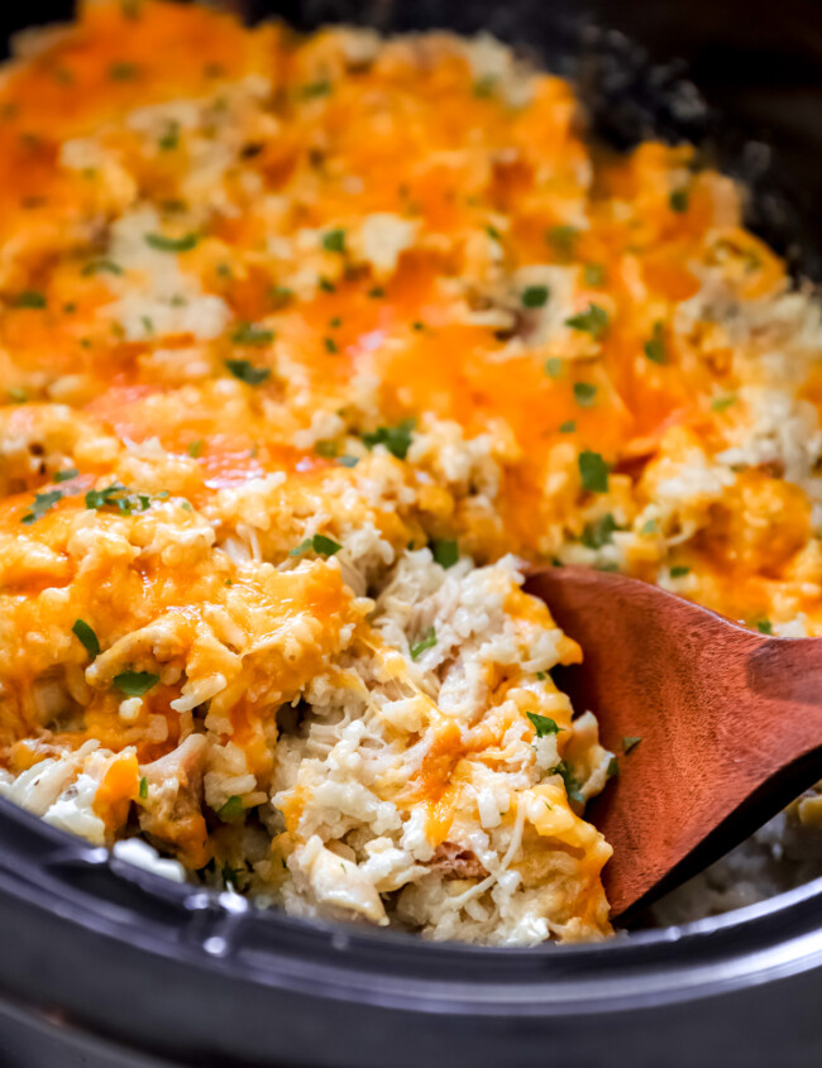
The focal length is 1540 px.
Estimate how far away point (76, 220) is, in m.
0.348
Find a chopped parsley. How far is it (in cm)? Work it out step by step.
Position in the image: (118, 499)
Edges: (86, 497), (166, 496)
Apparent size = √((166 - 86)² + (497 - 496)²) = 80 px
Actual size ≈ 1.5 cm
Distance = focal length × actual size / apparent size = 1540 × 1.5 / 80 = 28.9 cm
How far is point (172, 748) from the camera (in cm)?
27.3
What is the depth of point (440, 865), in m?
0.269
